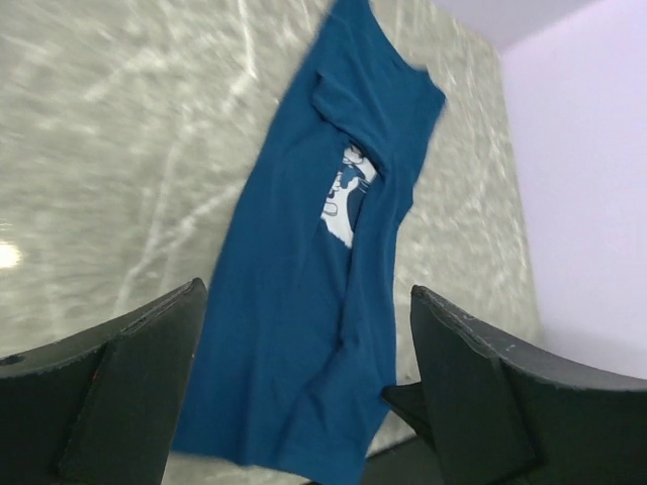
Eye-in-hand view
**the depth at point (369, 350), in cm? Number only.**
47.0

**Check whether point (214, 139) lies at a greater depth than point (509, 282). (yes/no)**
no

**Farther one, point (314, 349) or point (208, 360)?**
point (314, 349)

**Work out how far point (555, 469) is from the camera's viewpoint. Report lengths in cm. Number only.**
6.0

